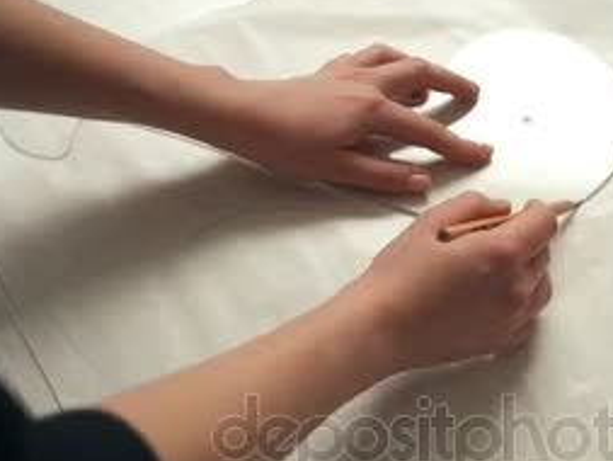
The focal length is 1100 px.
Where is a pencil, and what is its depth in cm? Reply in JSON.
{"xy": [493, 222], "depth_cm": 59.5}
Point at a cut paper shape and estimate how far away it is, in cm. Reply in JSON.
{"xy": [534, 120], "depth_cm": 67.9}
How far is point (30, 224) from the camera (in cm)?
62.7
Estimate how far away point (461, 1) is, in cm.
73.3
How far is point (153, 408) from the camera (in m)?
0.476
